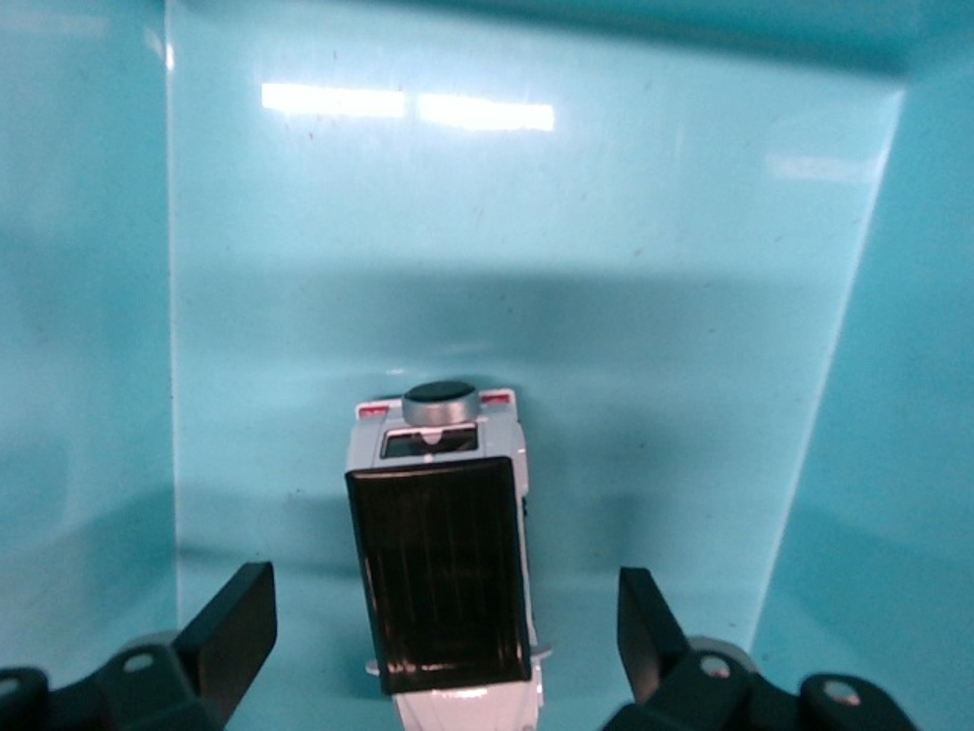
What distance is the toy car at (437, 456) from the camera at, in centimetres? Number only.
15.4
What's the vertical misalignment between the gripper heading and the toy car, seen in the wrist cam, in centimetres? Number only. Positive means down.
-3.8
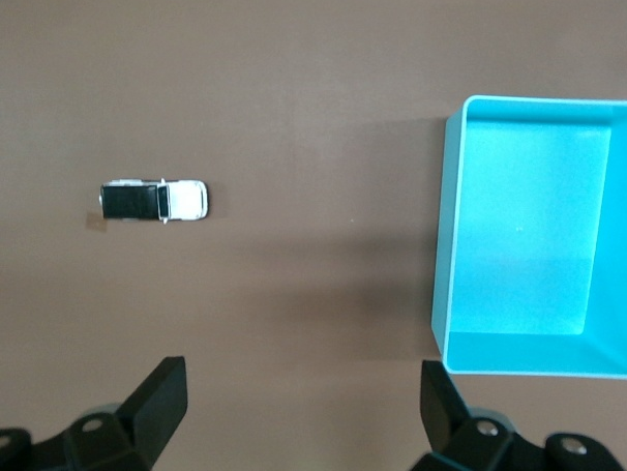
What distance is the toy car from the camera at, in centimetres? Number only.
51.1
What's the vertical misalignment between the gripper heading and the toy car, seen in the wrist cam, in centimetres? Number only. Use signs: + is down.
-4.8
